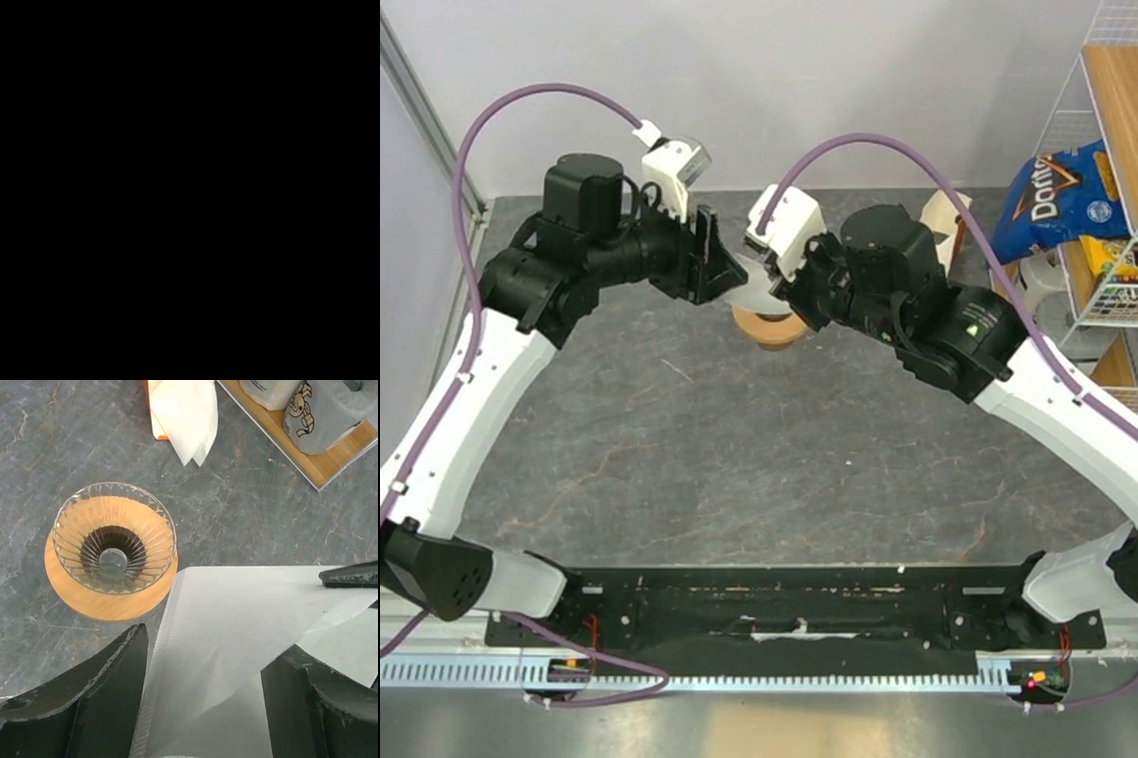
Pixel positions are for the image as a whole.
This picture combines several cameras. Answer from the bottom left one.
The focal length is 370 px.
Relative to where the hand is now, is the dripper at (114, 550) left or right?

Left.

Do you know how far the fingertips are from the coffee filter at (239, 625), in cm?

1.8 cm, roughly.

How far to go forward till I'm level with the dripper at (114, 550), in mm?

Roughly 163 mm ahead of the tips.

